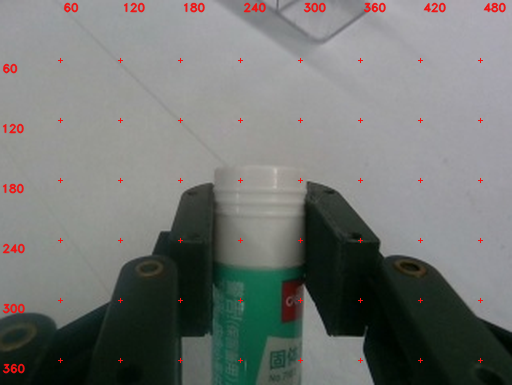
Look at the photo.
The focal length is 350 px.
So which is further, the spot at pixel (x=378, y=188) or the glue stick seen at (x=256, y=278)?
It's the spot at pixel (x=378, y=188).

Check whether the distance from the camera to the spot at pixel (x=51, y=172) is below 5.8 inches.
No

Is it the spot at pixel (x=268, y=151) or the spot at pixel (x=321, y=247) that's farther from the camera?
That's the spot at pixel (x=268, y=151).

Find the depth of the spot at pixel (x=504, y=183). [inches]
Around 8.1 inches.

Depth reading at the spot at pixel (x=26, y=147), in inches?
7.9 inches, roughly.

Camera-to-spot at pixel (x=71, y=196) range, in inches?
Estimated at 7.4 inches.

